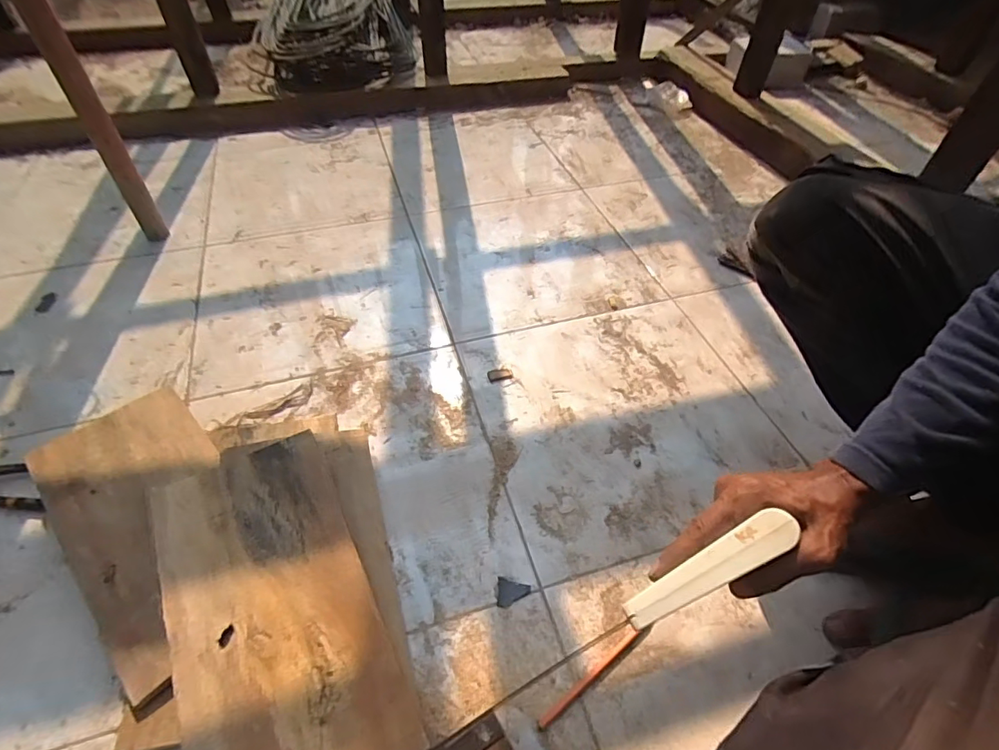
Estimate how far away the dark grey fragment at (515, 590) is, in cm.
54.9
